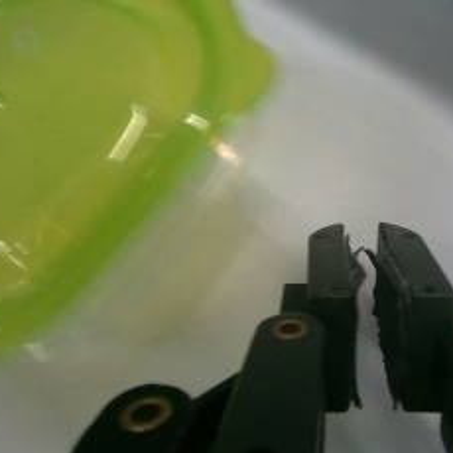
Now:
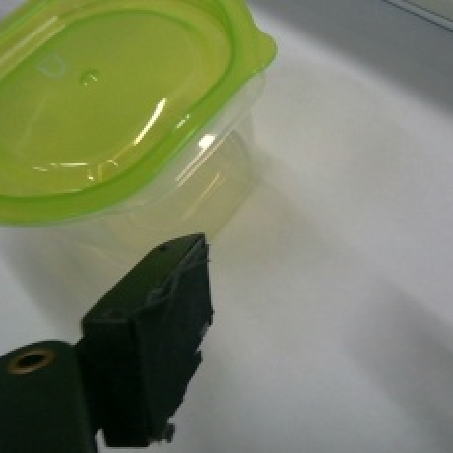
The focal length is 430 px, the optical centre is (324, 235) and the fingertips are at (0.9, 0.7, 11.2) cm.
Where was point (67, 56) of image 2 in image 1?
out of view
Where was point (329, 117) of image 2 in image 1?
[344, 138]
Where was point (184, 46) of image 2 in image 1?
[136, 51]
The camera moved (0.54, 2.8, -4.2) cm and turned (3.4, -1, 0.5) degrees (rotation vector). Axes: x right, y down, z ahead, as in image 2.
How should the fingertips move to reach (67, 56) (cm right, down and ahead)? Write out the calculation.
Match in image 1: out of view, so can't triangulate
Depth by eye ≈ 14.3 cm
Right of the camera ≈ -8.6 cm
Down from the camera ≈ -6.1 cm
Offset = (right, down, depth) − fingertips = (-8.6, -6.1, 14.3) − (0.9, 0.7, 11.2) = (-9.5, -6.8, 3.1) cm
Between the fingers? no
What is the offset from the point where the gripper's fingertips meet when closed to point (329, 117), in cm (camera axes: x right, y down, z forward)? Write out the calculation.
Match in image 1: (344, 138)
Lens distortion: small
Without the rotation = (344, 138) rotated by (-3.4, 1, -0.5) degrees = (351, 164)
Disparity in y = 164 − 117 = 47 px
Pixels from centre = 164 − 235 = -71 px
Depth = (focal length × move down − pixels from centre × move ahead) / disparity = (430 × 2.8 − (-71) × (-4.2)) / 47 = (1204 − 298.2) / 47 = 905.8 / 47 = 19.3 cm
Right of the camera = (x − centre x) × depth / focal length = (329 − 324) × 19.3 / 430 = 0.2 cm
Down from the camera = (y − centre y) × depth / focal length = (117 − 235) × 19.3 / 430 = -5.3 cm
Offset = (right, down, depth) − fingertips = (0.2, -5.3, 19.3) − (0.9, 0.7, 11.2) = (-0.7, -6.0, 8.1) cm
Between the fingers? no
